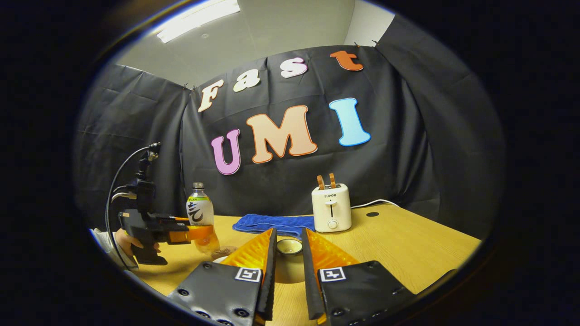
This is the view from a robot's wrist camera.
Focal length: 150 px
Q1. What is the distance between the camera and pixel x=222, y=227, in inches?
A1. Roughly 23.1 inches.

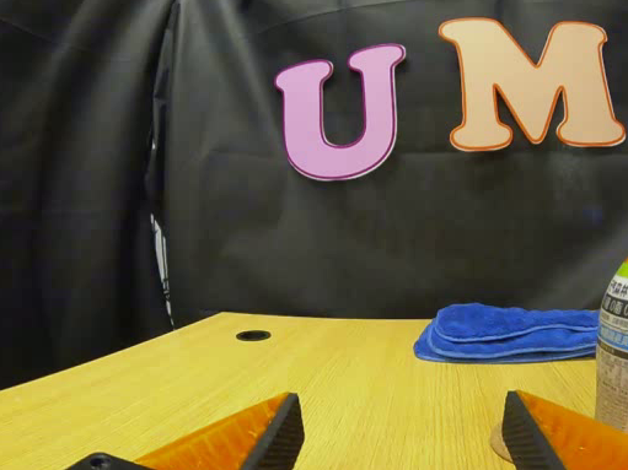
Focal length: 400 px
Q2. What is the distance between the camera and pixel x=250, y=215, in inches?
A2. Roughly 30.0 inches.

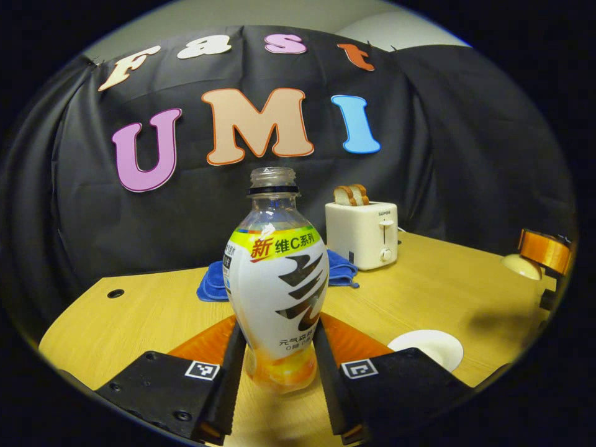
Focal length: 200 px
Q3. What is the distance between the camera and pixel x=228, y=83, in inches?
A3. Roughly 19.0 inches.

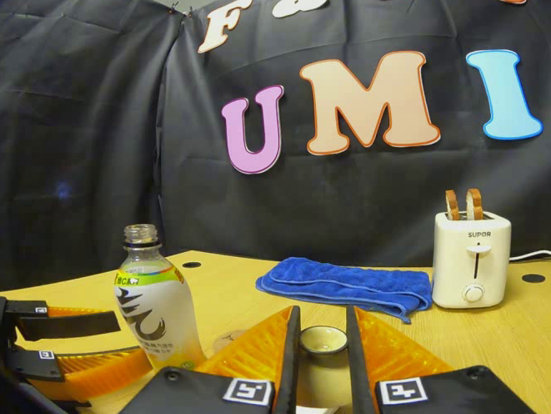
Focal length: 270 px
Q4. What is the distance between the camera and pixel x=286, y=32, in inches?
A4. Roughly 32.9 inches.

